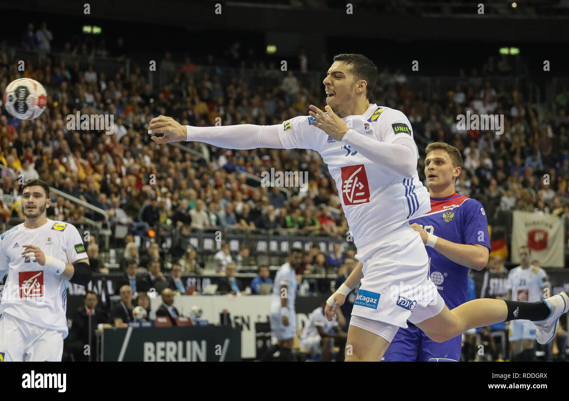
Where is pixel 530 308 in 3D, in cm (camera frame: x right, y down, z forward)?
(213, 93, 602)

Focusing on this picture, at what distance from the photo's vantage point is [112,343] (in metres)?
10.6

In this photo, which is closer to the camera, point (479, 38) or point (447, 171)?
point (447, 171)

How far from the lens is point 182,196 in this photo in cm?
1772

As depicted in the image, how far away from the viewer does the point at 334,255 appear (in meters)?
17.2

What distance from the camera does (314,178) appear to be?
21.4m

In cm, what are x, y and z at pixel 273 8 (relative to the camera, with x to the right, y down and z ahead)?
(-44, -752, 2722)

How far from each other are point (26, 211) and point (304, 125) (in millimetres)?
3320

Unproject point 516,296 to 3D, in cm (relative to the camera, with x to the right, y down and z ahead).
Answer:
(482, 199, 1446)

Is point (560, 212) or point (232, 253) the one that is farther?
point (560, 212)

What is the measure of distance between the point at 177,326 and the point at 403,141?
22.8ft

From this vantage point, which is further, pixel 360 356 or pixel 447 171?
pixel 447 171

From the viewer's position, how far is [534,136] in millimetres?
25812

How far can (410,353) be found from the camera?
616 centimetres

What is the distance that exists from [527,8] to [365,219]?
88.4ft

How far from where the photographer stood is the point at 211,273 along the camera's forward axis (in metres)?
15.1

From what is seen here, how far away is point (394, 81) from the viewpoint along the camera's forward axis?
1101 inches

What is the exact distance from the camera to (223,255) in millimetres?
15648

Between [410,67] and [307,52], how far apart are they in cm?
512

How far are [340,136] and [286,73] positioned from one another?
22.0 meters

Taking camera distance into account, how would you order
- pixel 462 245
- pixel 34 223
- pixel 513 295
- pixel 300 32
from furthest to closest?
pixel 300 32
pixel 513 295
pixel 34 223
pixel 462 245

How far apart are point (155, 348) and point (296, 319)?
411 cm
